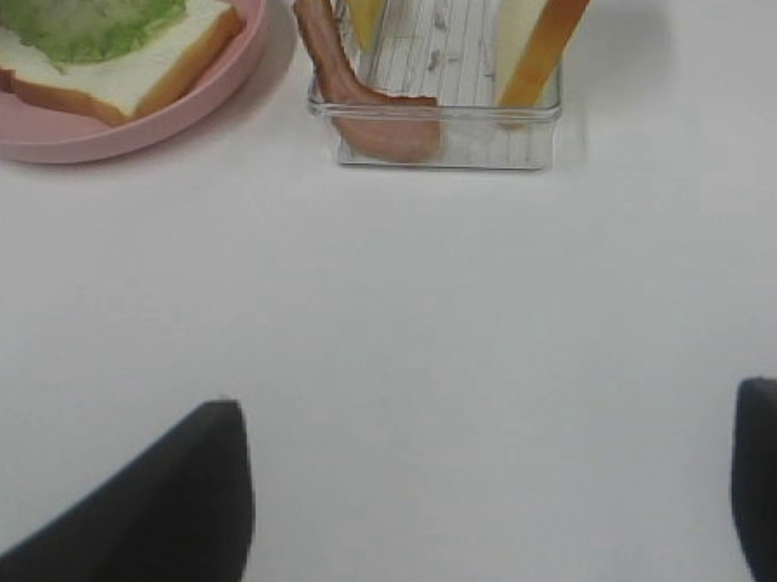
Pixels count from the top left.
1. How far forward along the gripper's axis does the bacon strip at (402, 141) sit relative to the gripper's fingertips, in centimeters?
35.1 centimeters
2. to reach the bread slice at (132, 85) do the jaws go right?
No
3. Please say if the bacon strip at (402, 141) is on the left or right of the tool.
Left
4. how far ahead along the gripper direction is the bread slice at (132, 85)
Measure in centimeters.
39.1 centimeters
